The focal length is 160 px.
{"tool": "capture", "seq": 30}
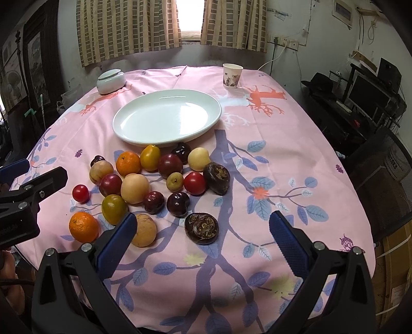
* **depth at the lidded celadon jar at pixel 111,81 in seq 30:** 500 mm
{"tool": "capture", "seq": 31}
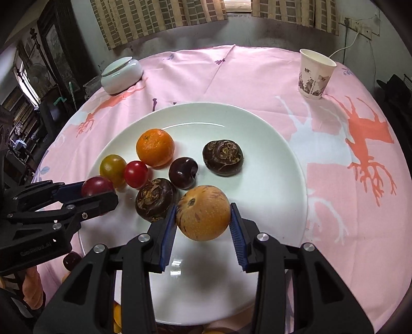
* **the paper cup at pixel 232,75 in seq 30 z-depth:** 473 mm
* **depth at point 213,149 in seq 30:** 298 mm
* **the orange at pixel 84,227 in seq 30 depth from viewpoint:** 155 mm
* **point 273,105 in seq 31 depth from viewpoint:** 228 mm
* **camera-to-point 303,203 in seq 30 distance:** 212 mm
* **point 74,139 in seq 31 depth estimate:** 305 mm
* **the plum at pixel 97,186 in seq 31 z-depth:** 124 mm
